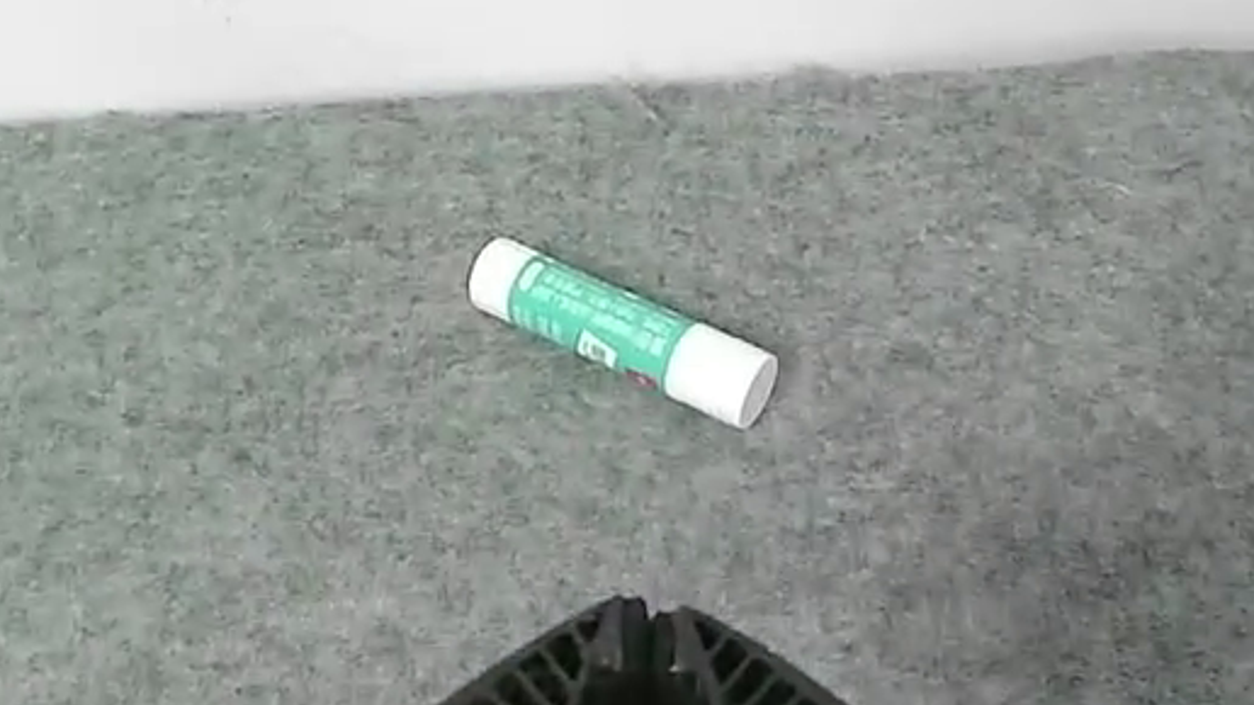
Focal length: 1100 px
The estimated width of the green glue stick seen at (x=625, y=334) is 2.0 centimeters.
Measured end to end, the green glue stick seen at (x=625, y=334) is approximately 8.8 centimeters.
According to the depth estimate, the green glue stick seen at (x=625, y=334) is 27.9 centimeters from the camera.
